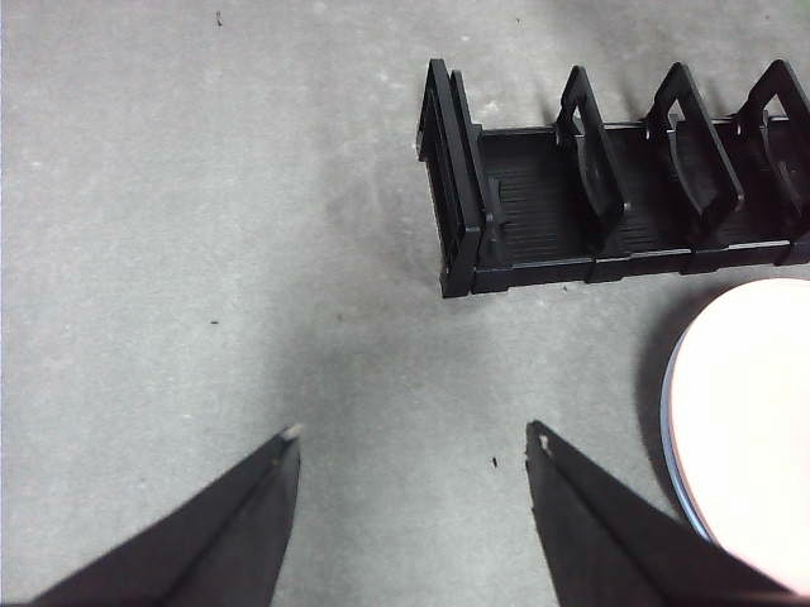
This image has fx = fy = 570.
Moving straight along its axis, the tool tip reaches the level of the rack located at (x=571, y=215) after 275 millimetres.
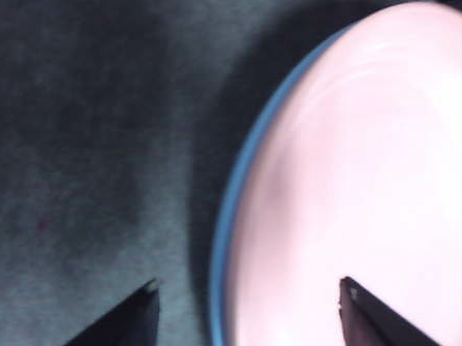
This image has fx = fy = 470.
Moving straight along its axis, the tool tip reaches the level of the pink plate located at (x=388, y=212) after 87 millimetres.
